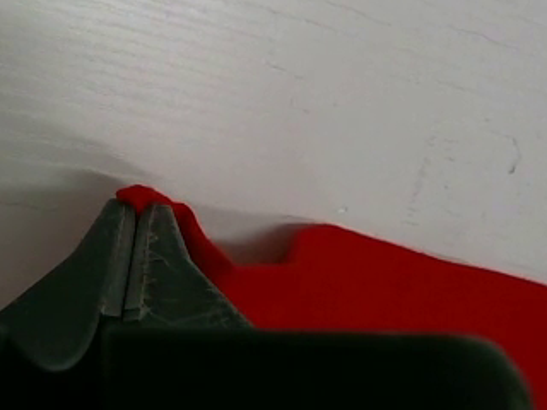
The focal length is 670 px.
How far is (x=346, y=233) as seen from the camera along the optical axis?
19.4 cm

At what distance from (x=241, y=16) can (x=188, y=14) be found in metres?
0.014

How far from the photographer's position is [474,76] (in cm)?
19.7

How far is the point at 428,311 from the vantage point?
0.706 ft

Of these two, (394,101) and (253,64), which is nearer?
(253,64)

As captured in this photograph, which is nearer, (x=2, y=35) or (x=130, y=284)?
(x=130, y=284)

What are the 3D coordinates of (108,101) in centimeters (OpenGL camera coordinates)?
(-3.9, 2.5, -15.5)

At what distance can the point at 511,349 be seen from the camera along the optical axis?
23.6 centimetres

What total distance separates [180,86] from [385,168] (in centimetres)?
6.5

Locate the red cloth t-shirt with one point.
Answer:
[452,325]

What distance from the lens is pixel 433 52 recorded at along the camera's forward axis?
189mm

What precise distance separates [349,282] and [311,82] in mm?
59

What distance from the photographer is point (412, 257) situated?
0.677ft

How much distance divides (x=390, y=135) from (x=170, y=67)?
0.219 feet

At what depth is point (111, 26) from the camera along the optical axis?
0.490 feet

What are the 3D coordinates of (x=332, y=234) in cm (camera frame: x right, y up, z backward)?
(1.6, -0.8, -19.2)

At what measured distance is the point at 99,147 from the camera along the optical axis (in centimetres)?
15.8

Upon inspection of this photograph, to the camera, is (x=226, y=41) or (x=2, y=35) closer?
(x=2, y=35)
